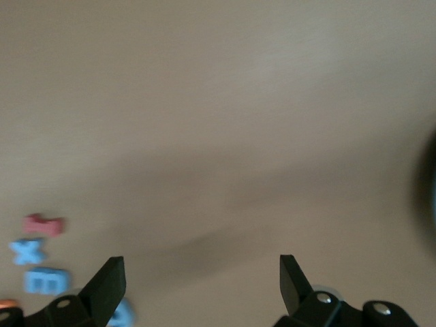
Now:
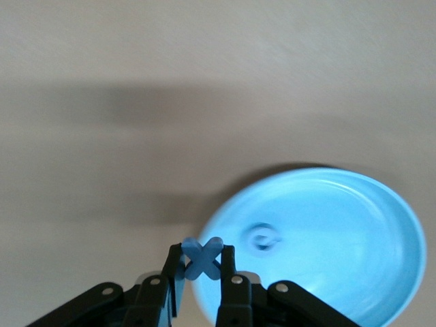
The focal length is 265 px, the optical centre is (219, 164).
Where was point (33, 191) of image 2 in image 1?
[259, 208]
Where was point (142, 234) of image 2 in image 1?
[363, 214]
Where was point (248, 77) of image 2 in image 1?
[419, 35]
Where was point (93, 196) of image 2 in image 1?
[312, 193]
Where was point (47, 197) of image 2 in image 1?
[272, 209]
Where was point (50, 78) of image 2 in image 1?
[257, 102]
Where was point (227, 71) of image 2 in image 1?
[399, 38]
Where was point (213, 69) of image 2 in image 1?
[387, 41]
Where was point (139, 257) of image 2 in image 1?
[365, 239]
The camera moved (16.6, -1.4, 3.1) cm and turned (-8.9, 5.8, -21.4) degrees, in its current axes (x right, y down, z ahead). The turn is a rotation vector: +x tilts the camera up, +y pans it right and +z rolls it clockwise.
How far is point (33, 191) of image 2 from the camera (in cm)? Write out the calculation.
Same point in image 1: (259, 208)
Lens distortion: small
Without the rotation = (259, 208) rotated by (8.9, -5.8, 21.4) degrees = (221, 174)
Disparity in x = 221 - 33 = 188 px
Pixels from centre = 221 - 219 = 2 px
Depth = (focal length * move right - pixels from centre * move ahead) / disparity = (265 * 16.6 - 2 * 3.1) / 188 = (4399 - 6.2) / 188 = 4392.8 / 188 = 23.4 cm
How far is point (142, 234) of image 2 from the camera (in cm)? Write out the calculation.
Same point in image 1: (363, 214)
Lens distortion: small
Without the rotation = (363, 214) rotated by (8.9, -5.8, 21.4) degrees = (308, 212)
Disparity in x = 308 - 142 = 166 px
Pixels from centre = 308 - 219 = 89 px
Depth = (focal length * move right - pixels from centre * move ahead) / disparity = (265 * 16.6 - 89 * 3.1) / 166 = (4399 - 275.9) / 166 = 4123.1 / 166 = 24.8 cm
